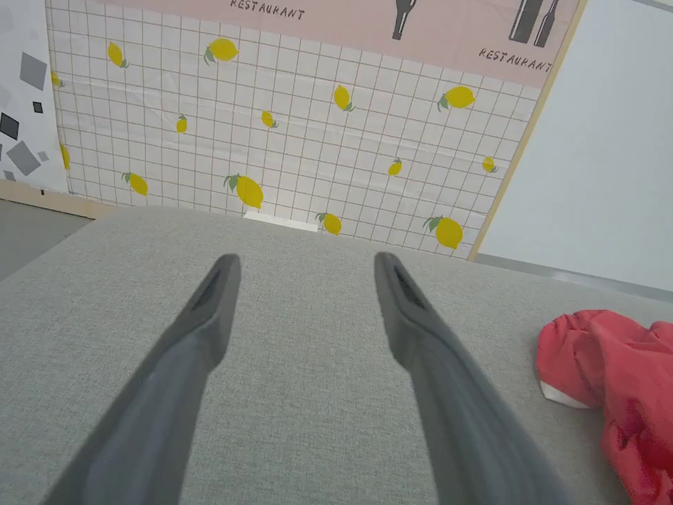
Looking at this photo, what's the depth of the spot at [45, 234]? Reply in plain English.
Its depth is about 89.0 cm.
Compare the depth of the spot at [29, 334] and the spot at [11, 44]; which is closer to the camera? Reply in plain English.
The spot at [29, 334] is nearer the lens.
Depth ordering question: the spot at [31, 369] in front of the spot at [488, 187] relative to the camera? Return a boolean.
true
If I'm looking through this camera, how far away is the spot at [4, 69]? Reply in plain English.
It's about 76.9 cm away.
